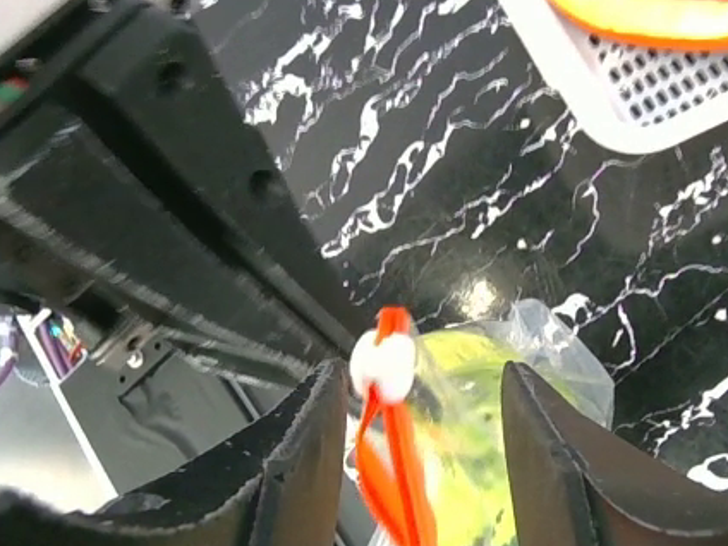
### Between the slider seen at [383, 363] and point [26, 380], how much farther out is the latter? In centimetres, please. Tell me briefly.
Just about 43.1 centimetres.

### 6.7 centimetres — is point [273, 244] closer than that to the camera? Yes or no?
No.

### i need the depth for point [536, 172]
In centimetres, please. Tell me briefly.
Roughly 46.7 centimetres.

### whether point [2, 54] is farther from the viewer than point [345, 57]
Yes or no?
No.

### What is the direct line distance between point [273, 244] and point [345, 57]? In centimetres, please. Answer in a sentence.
I get 41.8 centimetres.

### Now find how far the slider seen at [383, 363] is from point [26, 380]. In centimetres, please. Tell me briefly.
About 52.4 centimetres.

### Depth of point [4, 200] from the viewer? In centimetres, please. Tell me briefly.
Looks like 13.4 centimetres.

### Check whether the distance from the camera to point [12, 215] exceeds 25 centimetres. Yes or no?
No.

